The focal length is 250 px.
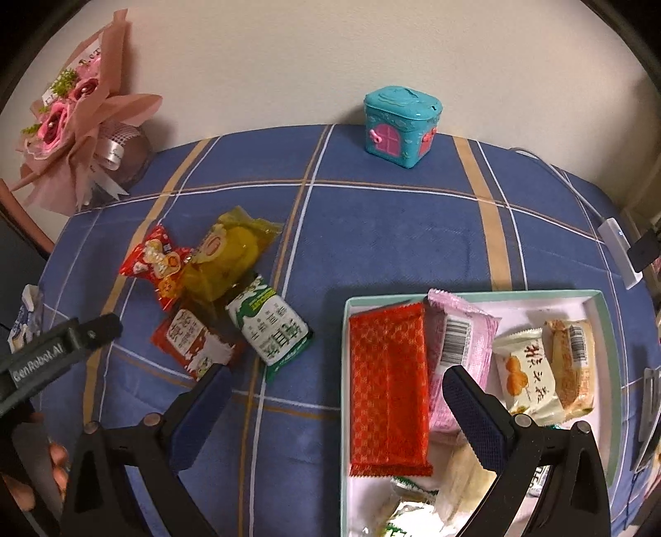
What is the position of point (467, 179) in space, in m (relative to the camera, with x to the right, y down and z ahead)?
(0.163, -0.137, 0.263)

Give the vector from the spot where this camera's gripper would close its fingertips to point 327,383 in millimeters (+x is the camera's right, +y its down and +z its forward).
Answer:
(-7, 33, 52)

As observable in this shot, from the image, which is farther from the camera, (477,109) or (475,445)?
(477,109)

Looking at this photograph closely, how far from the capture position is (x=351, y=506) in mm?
138

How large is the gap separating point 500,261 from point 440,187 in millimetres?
109

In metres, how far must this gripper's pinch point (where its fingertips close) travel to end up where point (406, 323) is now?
0.061

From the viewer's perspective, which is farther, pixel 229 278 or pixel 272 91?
pixel 272 91

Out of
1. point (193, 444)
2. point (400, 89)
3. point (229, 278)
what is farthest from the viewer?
point (400, 89)

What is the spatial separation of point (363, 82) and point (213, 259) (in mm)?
311

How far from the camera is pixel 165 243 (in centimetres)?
21.8

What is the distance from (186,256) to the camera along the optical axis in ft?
0.729

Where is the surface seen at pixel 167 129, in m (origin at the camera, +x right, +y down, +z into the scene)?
(-0.316, -0.304, 0.328)

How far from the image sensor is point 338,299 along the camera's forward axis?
20.8cm

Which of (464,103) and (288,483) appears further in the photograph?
(464,103)

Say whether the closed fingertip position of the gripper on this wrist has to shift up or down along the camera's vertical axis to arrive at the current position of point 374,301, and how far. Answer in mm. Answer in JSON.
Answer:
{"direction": "up", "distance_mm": 29}

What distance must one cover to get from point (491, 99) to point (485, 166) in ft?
0.387

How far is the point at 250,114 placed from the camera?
0.322 metres

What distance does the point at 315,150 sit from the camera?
0.299 m

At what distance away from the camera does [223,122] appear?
33.1 centimetres

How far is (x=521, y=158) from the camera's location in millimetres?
293

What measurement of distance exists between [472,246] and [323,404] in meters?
0.197

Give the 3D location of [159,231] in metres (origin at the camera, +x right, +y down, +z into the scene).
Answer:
(-0.184, -0.062, 0.215)

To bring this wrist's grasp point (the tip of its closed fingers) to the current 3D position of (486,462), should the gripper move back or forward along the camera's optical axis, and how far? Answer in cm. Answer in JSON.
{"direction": "back", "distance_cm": 6.9}

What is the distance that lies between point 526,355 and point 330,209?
0.738ft

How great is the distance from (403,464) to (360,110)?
41.8cm

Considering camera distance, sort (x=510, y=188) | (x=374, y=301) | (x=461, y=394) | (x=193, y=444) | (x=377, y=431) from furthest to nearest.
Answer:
(x=510, y=188) → (x=374, y=301) → (x=377, y=431) → (x=461, y=394) → (x=193, y=444)

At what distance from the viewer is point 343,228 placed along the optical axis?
23.8cm
